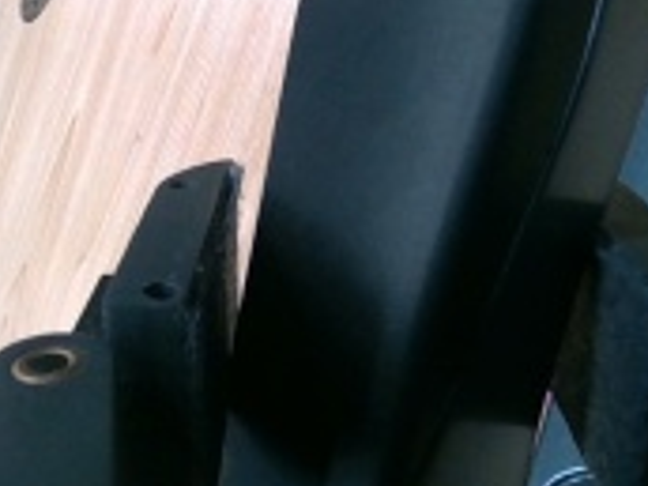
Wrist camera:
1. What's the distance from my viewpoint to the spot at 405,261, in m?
Estimated at 0.064 metres.
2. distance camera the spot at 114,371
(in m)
Depth: 0.070 metres.
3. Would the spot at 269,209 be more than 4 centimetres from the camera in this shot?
Yes
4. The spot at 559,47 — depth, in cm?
The spot at 559,47 sits about 6.0 centimetres away.
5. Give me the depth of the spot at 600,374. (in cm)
The spot at 600,374 sits about 8.2 centimetres away.
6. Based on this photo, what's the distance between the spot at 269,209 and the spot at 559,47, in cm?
About 3.0 centimetres apart.
